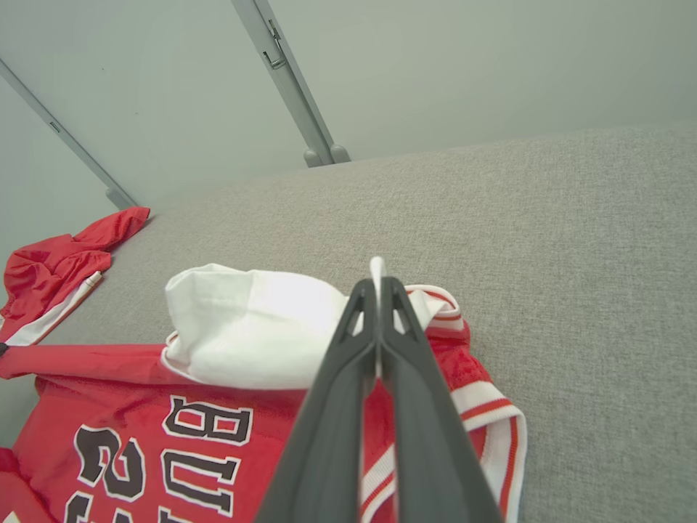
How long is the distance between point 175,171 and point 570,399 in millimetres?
1137

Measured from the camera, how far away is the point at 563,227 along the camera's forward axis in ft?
0.75

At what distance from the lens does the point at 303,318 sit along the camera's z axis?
0.427 ft

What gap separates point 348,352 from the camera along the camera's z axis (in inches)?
3.03

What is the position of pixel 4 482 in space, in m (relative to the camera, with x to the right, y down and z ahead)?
(-0.266, 0.171, 0.270)

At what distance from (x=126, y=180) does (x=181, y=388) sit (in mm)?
1220

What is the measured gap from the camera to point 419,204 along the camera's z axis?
305 mm

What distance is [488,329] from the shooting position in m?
0.20

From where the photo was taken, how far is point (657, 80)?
1.462 ft

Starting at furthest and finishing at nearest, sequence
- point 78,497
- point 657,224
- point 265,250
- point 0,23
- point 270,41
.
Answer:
point 0,23, point 270,41, point 265,250, point 78,497, point 657,224

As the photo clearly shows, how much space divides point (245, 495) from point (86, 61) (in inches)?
41.86

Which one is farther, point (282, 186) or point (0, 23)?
point (0, 23)

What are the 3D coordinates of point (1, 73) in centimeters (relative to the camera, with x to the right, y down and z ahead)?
(-99.1, -53.8, 99.8)

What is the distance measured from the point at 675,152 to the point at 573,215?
0.323ft

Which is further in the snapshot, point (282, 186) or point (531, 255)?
point (282, 186)

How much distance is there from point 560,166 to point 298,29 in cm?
52.8

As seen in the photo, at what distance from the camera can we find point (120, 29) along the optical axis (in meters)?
0.74

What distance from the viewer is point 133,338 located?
1.099ft

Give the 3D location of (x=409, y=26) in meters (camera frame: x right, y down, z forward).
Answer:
(0.093, -0.358, 0.531)

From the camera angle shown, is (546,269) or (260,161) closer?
(546,269)

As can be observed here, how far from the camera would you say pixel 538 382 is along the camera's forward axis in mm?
170

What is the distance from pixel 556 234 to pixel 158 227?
1.603 ft

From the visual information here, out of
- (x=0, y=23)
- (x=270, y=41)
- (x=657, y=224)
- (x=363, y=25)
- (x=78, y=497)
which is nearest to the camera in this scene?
(x=657, y=224)
